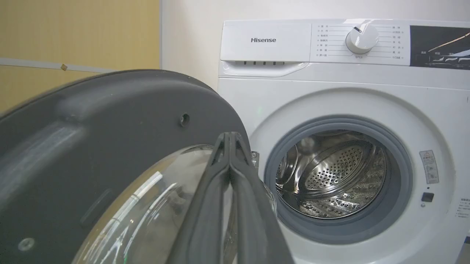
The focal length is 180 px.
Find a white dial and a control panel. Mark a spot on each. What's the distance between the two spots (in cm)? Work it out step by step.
White dial: pixel (361, 38), depth ≈ 35.3 cm
Control panel: pixel (330, 40), depth ≈ 37.6 cm
Difference across the image ≈ 5.3 cm
Depth difference = 37.6 − 35.3 = 2.3 cm
Total distance = √(difference across the image² + depth difference²) = √(5.3² + 2.3²) = 5.8 cm
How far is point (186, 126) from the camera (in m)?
0.21
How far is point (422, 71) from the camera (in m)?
0.34
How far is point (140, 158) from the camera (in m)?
0.17
